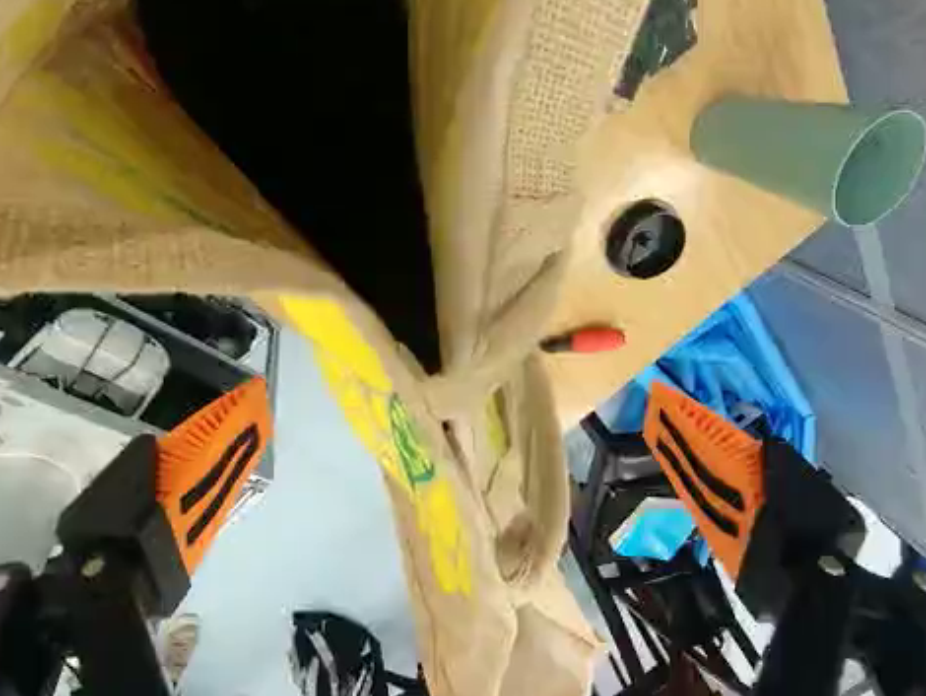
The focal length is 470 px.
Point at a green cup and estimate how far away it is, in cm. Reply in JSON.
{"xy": [844, 148], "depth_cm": 33.1}
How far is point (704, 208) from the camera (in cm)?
52.3
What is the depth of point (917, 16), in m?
0.42
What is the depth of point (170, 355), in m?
0.83
